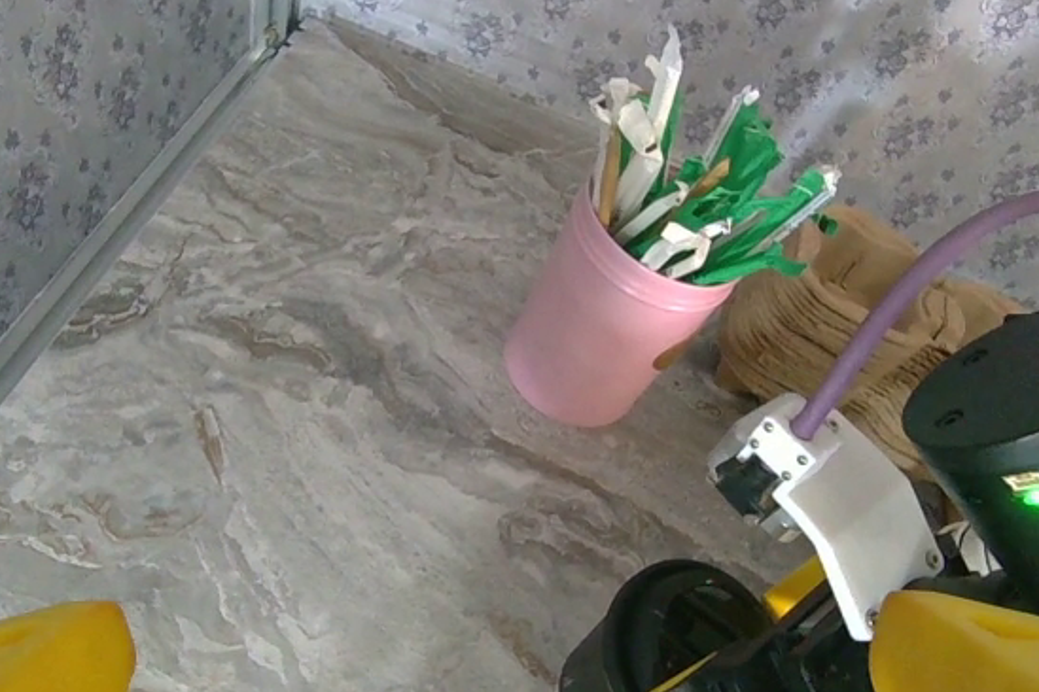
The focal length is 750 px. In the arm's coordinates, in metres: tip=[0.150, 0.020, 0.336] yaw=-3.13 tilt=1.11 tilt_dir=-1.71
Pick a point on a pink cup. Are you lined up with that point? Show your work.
Pink cup: pixel (602, 341)
Going straight down, the gripper lands: below the image
Offset right in the image ≈ 0.135 m
Offset up in the image ≈ 0.249 m
Image right, in the arm's axes = (cos(yaw), sin(yaw)) = (cos(-3.13), sin(-3.13)) = (-1.000, -0.012)
Image up, in the arm's axes = (-sin(yaw), cos(yaw)) = (0.012, -1.000)
Move = offset right * image right + offset up * image up = 0.135 * (-1.000, -0.012) + 0.249 * (0.012, -1.000) = (-0.132, -0.251) m
New position = tip + move = (0.150, 0.020) + (-0.132, -0.251) = (0.018, -0.231) m
Length of the move = sqrt((-0.132)^2 + (-0.251)^2) = 0.284 m
Lined up (within 0.02 m)? 0.284 >= 0.02, so no
